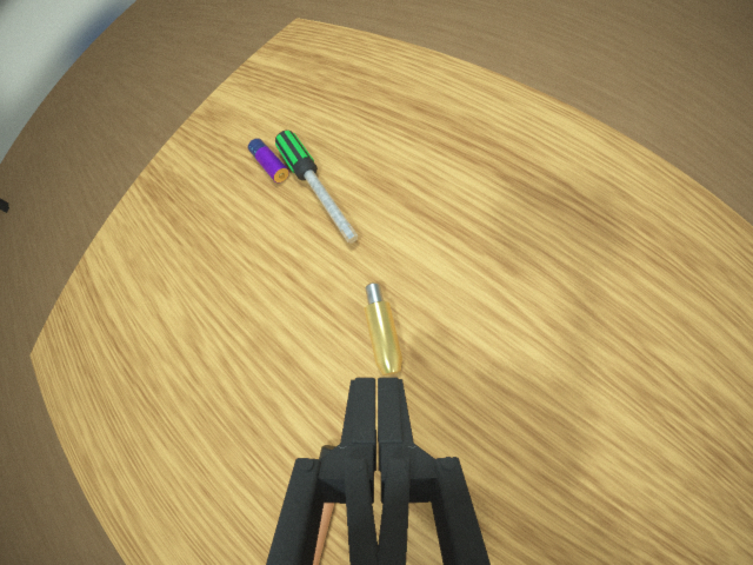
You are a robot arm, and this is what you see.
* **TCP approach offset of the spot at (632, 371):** 2.7cm
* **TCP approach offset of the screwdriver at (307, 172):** 16.3cm
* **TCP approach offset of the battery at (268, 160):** 18.1cm
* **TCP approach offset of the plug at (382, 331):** 6.5cm
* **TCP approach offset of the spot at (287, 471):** 2.2cm
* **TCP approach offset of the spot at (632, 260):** 7.5cm
